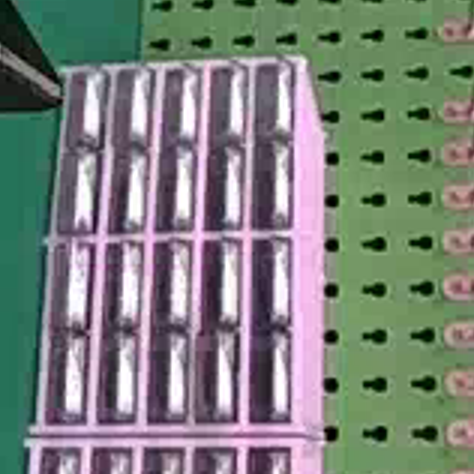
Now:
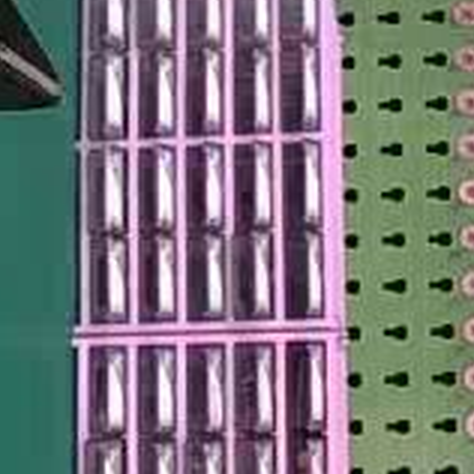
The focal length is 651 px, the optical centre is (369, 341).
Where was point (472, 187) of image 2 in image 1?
[456, 282]
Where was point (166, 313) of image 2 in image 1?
[125, 414]
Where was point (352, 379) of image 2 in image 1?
out of view
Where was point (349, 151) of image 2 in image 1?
[331, 245]
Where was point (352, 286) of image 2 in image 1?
[330, 385]
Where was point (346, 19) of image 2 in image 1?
[331, 117]
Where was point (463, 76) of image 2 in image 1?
[447, 171]
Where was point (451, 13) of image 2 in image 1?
[436, 111]
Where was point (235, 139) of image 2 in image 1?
[204, 235]
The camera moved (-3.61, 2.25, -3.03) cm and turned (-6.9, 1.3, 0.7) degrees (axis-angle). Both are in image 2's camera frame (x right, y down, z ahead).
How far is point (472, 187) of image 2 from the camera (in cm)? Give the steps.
Same point in image 1: (456, 282)
Lens distortion: small
Without the rotation = (456, 282) rotated by (6.9, -1.3, -0.7) degrees = (441, 201)
Disparity in x = 441 - 472 = -31 px
Pixels from centre = 441 - 369 = 72 px
Depth = (focal length × move right - pixels from centre × move ahead) / disparity = (651 × (-3.61) - 72 × (-3.03)) / (-31) = (-2350.11 - (-218.16)) / (-31) = -2131.95 / (-31) = 68.8 cm
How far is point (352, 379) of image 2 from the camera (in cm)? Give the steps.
Same point in image 1: out of view, so can't triangulate
Depth ≈ 68.9 cm
